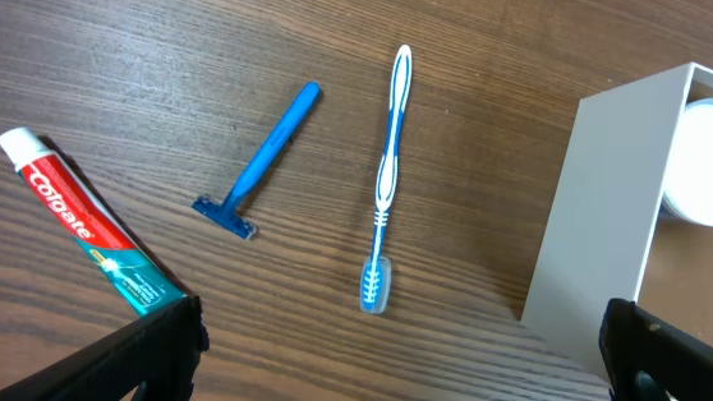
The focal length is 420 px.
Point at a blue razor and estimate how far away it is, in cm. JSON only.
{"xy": [220, 213], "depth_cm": 26.4}
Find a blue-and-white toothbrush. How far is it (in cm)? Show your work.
Pixel: (376, 273)
Opposite edges: (372, 313), (401, 47)
Span in pixels = √((401 − 372)² + (313 − 47)²) = 268 px
True span ≈ 18.5 cm
Distance = focal length × true span / span in pixels = 420 × 18.5 / 268 = 29.0 cm
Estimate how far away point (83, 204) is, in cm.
24.4
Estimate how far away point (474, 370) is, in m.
0.306
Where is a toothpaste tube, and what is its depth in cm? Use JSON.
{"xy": [132, 272], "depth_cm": 25.1}
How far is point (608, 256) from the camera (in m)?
0.246
